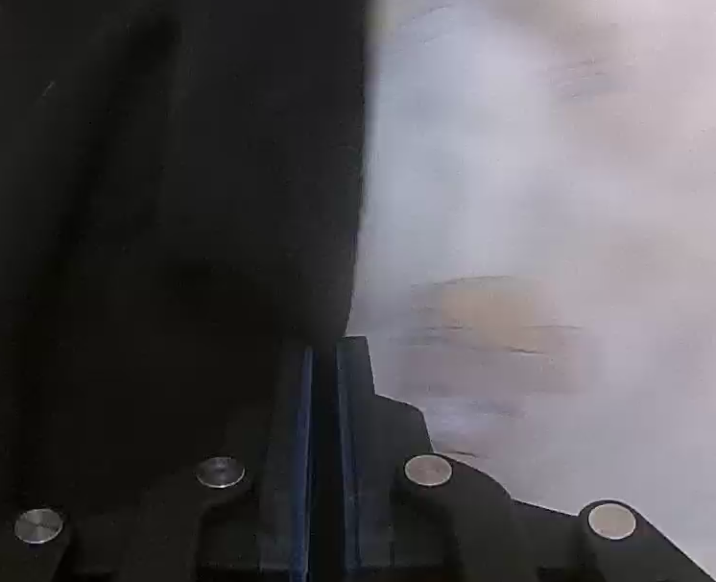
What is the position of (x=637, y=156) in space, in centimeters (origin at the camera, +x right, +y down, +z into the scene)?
(8.8, -3.9, 16.7)

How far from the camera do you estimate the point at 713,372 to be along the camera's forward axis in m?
0.157

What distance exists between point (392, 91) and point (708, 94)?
10.8 centimetres

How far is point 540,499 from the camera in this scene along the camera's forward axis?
6.85 inches

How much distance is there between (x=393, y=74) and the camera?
0.190 m

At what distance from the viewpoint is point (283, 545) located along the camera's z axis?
7.5 centimetres

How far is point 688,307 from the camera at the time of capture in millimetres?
161

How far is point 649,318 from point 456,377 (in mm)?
63

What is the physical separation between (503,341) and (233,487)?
116 mm

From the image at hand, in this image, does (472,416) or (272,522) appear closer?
(272,522)

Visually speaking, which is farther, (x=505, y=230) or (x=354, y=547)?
(x=505, y=230)

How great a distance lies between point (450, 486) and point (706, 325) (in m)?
0.120

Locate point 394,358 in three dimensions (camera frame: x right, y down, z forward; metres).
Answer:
(0.012, 0.022, 0.189)

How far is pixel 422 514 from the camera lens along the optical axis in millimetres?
82

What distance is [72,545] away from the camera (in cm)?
7.0

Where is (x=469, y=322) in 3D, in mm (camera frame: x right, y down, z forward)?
(35, 10, 183)

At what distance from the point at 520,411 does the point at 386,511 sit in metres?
0.105

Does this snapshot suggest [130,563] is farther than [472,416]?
No

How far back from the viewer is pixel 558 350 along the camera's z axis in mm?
175

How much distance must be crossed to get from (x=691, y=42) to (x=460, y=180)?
92 mm

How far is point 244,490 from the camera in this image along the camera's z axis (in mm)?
82
